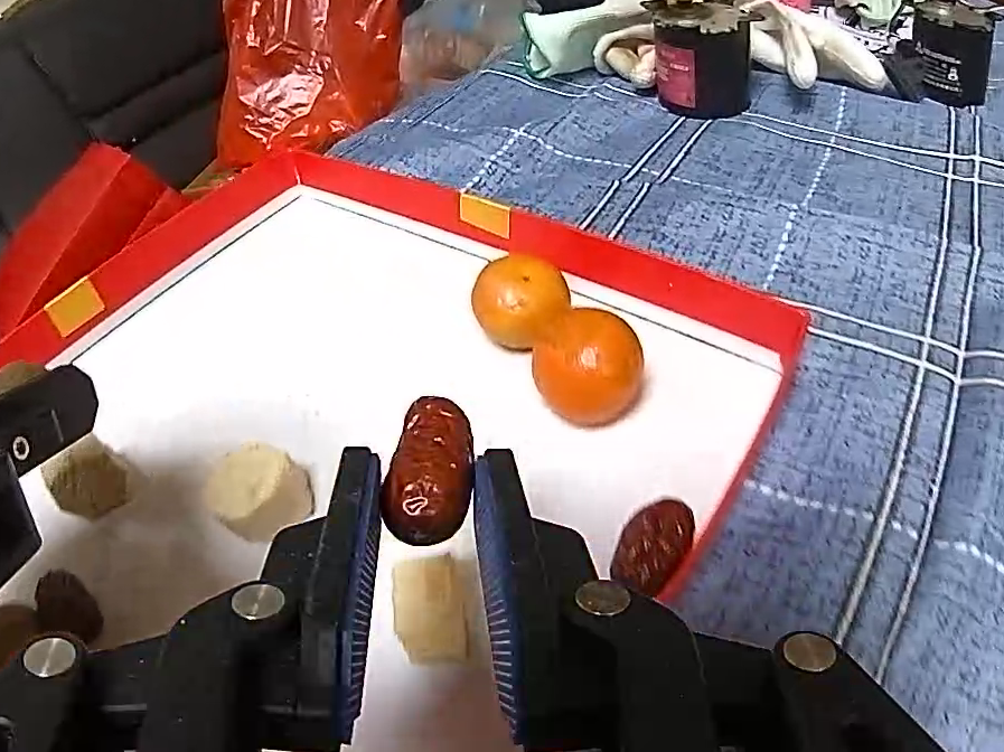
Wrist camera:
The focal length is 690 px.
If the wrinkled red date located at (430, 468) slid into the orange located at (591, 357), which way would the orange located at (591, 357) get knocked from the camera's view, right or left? right
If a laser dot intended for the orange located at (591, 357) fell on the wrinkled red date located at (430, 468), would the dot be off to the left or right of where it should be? left
